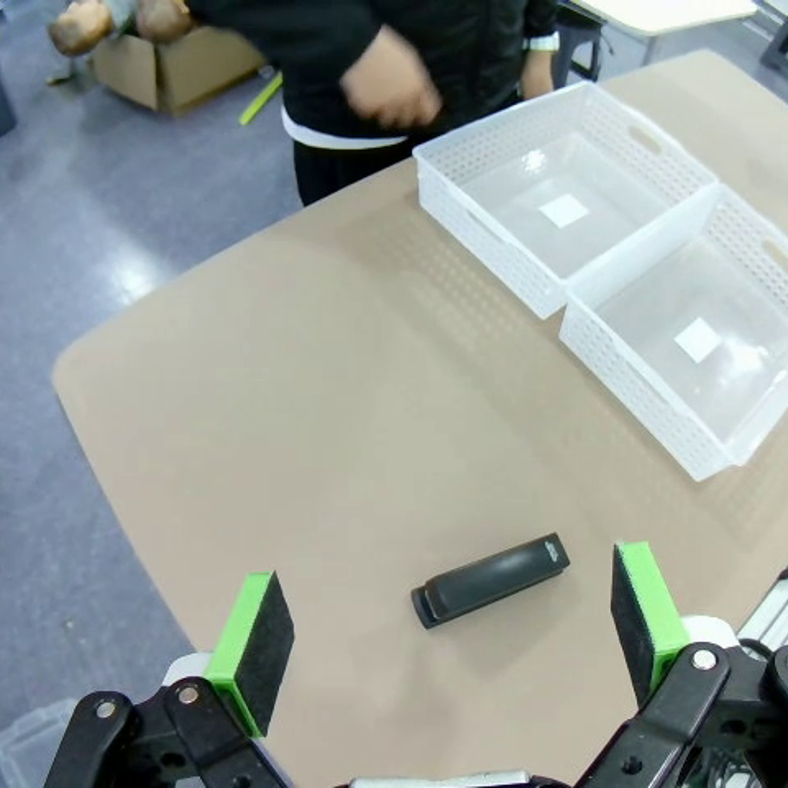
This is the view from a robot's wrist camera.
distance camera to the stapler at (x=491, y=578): 41 cm
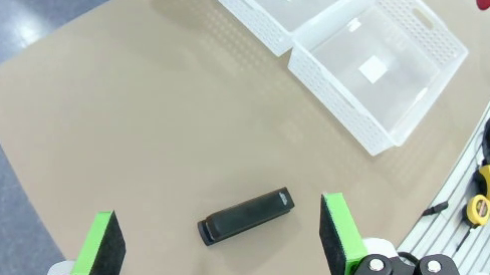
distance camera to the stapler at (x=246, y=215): 41 cm
